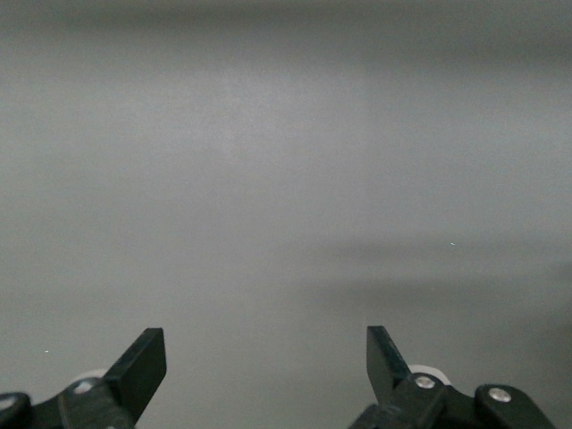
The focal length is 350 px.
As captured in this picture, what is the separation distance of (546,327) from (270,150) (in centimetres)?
52.3

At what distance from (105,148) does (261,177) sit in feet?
0.840

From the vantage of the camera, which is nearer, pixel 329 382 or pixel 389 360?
pixel 389 360

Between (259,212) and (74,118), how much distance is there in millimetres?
332

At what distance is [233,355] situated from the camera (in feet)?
1.947

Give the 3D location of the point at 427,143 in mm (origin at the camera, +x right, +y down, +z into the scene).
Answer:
(209, -113, 519)

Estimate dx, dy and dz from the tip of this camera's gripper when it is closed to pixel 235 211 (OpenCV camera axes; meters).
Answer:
(-0.075, -0.073, 0.391)

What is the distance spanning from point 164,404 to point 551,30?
33.58 inches

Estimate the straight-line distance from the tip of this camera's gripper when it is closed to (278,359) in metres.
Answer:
0.461

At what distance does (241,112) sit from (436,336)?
0.476 metres

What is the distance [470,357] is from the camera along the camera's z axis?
0.566 metres

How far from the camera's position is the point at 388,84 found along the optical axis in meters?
0.511

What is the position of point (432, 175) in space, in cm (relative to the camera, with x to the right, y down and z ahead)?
(21.8, -6.5, 52.6)

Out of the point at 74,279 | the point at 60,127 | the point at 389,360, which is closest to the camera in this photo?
the point at 389,360

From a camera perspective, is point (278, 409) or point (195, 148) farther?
point (278, 409)

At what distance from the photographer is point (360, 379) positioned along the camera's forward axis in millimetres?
584

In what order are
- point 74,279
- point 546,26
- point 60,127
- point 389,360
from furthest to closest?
point 74,279 > point 60,127 > point 546,26 > point 389,360

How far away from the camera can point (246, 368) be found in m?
0.596

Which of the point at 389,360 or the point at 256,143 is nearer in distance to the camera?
the point at 389,360

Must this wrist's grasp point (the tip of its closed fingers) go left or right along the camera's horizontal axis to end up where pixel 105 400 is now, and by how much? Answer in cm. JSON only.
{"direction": "left", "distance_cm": 4.2}

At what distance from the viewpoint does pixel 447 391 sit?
0.101m

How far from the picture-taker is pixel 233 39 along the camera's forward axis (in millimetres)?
516

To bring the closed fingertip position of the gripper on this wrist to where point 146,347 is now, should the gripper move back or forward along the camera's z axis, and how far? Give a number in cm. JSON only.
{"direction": "back", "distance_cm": 3.2}

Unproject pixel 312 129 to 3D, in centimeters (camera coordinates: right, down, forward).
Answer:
(3.6, -13.6, 52.8)

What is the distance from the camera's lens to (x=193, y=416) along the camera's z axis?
0.617 metres

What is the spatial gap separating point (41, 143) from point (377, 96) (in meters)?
0.540

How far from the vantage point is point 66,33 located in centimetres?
53.0
